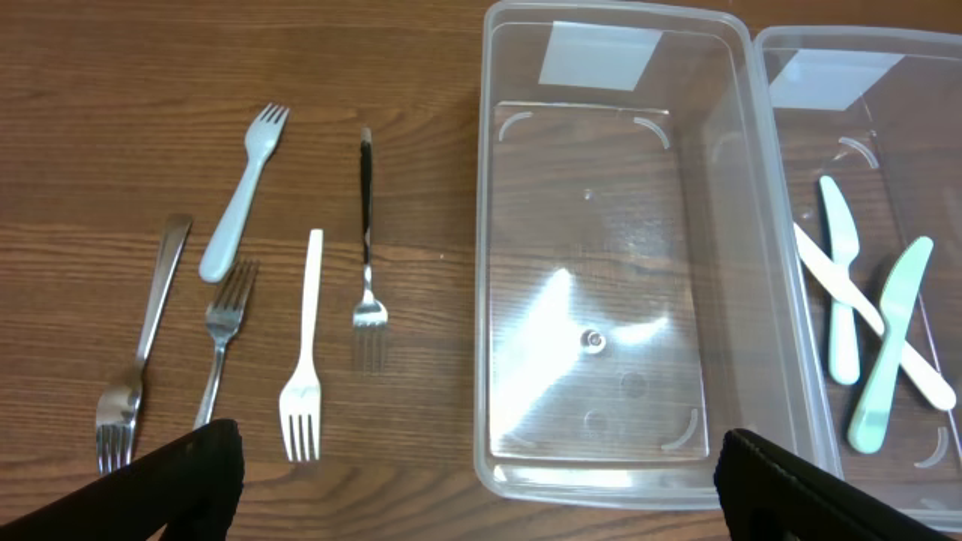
Which way, and how far, should the hand shift sideways to be centered on the white plastic utensil at pixel (265,128) in cm? 17.7 cm to the left.
Along the gripper's pointing direction, how far is the fingertip plane from the white knife at pixel (874,408) in cm? 19.8 cm.
Exercise: find the lateral displacement from the fingertips to the white knife at pixel (874,408). Measure in cm. 28.0 cm to the right.
What's the along-axis gap between the gripper tips and the white plastic utensil at pixel (265,128) in cm? 33.5 cm.
